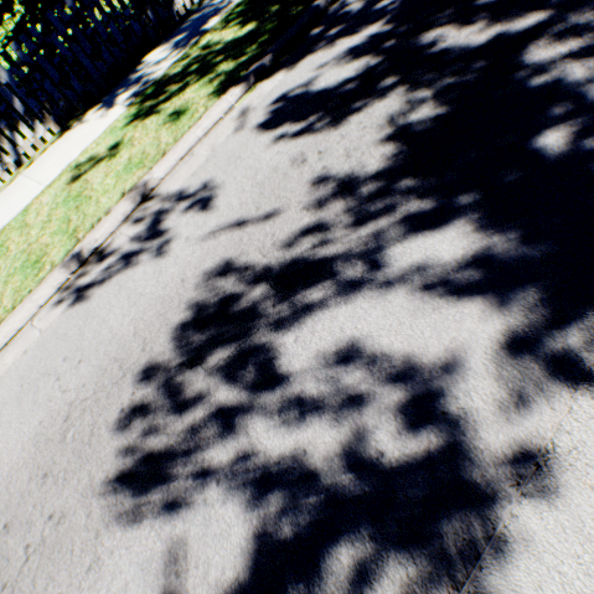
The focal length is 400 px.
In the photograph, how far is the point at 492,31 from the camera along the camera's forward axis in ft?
13.0

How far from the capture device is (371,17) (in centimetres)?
502

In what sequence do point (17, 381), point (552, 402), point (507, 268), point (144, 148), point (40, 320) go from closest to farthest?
point (552, 402), point (507, 268), point (17, 381), point (40, 320), point (144, 148)

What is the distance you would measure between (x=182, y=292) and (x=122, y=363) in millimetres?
796

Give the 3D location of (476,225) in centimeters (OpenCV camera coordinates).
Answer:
(119, -47, 278)

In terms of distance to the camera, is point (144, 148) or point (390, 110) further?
point (144, 148)

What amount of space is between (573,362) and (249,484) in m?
1.86

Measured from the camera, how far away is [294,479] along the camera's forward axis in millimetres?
2207

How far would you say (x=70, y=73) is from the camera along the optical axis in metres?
6.64

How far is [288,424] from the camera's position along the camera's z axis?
7.91ft

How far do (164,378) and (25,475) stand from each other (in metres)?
1.35

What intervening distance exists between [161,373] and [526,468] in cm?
242

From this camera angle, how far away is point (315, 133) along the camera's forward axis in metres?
4.09

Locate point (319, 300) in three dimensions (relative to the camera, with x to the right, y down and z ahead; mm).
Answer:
(153, 35, 2875)

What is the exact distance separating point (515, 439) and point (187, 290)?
2618 mm

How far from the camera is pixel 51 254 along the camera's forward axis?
4.46 meters

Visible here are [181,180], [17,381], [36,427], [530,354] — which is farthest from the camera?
[181,180]

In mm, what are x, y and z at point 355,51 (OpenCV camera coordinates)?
(639, -2752, 4715)

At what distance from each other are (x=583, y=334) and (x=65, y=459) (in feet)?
11.5

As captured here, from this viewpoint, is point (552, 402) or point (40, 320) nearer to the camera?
point (552, 402)

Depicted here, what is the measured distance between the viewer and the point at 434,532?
1853 mm

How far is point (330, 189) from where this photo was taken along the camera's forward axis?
11.6 ft

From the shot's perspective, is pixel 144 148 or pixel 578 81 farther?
pixel 144 148
